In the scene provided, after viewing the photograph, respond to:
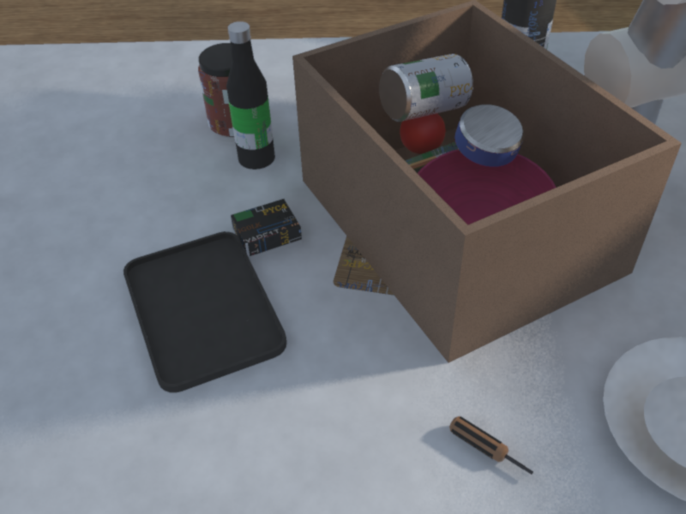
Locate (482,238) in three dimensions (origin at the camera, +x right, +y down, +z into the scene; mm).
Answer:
(145, -19, 767)

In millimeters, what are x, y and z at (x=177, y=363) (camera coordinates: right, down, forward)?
(-204, 132, 913)

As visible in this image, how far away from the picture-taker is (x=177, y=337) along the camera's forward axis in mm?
942

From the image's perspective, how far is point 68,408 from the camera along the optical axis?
87.6 centimetres

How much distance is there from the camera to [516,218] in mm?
776

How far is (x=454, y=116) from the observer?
121.4cm

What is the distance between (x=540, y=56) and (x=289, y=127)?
445 mm

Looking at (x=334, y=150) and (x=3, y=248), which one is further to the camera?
(x=3, y=248)

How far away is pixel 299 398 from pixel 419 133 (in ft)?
1.32

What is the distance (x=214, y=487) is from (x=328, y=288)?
0.31 m

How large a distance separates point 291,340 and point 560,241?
0.35m

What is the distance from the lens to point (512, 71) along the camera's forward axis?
1.05 metres

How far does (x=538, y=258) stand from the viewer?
0.85 metres

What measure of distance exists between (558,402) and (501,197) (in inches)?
11.10

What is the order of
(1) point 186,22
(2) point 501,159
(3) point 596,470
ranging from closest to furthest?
1. (3) point 596,470
2. (2) point 501,159
3. (1) point 186,22

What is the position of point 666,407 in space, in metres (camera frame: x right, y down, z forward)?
(0.373, 0.174, 0.852)

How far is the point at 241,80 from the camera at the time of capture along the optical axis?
1.07m

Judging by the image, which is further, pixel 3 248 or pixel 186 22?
pixel 186 22

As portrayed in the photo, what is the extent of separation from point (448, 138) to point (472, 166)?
231 millimetres

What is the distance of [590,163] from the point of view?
97.9cm

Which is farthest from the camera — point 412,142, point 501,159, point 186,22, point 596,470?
point 186,22

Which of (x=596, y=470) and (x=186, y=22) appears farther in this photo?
(x=186, y=22)

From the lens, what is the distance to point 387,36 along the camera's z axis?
1.04 metres
